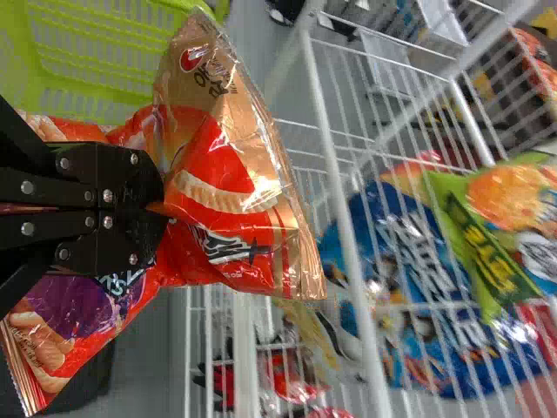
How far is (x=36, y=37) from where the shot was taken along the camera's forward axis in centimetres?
41.2

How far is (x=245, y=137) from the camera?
15.3cm

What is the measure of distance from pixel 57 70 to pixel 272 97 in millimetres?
296

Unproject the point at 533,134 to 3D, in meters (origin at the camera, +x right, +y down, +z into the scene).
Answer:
(0.765, -0.221, 1.033)

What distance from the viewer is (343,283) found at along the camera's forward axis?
458 mm

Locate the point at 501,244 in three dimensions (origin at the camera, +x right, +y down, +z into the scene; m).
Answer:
(0.196, 0.033, 0.304)

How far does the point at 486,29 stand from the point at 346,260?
0.40 m

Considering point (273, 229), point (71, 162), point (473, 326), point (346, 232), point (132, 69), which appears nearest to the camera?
point (71, 162)

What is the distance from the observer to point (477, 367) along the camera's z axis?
374 mm

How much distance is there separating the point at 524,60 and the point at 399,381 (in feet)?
3.81

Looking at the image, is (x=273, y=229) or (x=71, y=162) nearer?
(x=71, y=162)

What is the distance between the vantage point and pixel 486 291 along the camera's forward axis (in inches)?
12.21

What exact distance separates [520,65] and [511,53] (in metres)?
0.12

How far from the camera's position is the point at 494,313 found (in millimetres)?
306

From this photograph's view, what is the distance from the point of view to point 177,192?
0.15 m

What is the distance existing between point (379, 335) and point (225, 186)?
356 mm

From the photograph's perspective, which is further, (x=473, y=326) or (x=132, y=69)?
(x=132, y=69)

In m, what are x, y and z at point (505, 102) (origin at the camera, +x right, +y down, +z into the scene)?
(0.719, -0.338, 1.096)

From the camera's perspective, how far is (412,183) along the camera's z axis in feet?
1.31

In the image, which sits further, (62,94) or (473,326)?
(62,94)

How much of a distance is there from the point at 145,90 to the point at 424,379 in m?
0.53

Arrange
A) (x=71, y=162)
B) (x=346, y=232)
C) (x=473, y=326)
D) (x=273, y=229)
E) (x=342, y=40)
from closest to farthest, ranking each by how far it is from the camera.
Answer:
(x=71, y=162)
(x=273, y=229)
(x=346, y=232)
(x=473, y=326)
(x=342, y=40)

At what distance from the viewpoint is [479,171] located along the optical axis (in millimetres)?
344
